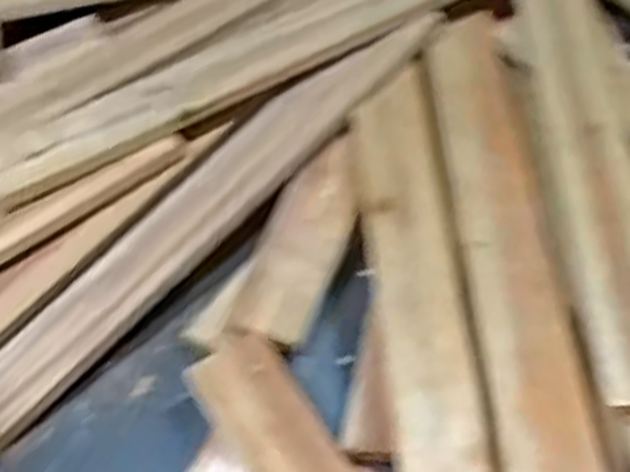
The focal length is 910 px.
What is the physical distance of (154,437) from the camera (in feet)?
2.101

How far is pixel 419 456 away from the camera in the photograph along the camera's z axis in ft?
1.907

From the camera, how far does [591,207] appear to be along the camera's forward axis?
0.688m

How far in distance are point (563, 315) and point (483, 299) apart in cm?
5.7

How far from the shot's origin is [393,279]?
65.7 centimetres

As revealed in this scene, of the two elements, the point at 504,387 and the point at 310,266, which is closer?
the point at 504,387

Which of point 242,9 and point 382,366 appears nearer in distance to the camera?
point 382,366

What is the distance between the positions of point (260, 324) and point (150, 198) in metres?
0.144

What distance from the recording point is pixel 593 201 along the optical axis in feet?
2.277

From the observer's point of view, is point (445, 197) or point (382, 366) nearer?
point (382, 366)

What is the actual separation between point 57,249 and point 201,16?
26.0 cm

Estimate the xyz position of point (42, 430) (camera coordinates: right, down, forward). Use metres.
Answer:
(-0.203, 0.145, 0.675)

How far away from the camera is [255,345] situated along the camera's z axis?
2.164ft

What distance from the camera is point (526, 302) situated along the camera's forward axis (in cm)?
64.2

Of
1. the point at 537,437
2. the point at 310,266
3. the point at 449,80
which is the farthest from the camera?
the point at 449,80

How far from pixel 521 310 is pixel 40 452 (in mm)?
363

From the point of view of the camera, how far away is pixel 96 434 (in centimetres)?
66.0

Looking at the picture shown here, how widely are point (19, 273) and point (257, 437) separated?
259mm

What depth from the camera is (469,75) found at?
0.787 metres

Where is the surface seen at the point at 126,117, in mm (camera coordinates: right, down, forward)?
(-154, -97, 743)

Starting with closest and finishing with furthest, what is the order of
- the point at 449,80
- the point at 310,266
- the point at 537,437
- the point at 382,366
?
the point at 537,437
the point at 382,366
the point at 310,266
the point at 449,80

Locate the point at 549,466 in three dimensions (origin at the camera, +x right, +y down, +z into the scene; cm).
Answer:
(14.5, 14.3, 56.0)

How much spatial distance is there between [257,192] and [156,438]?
193 mm
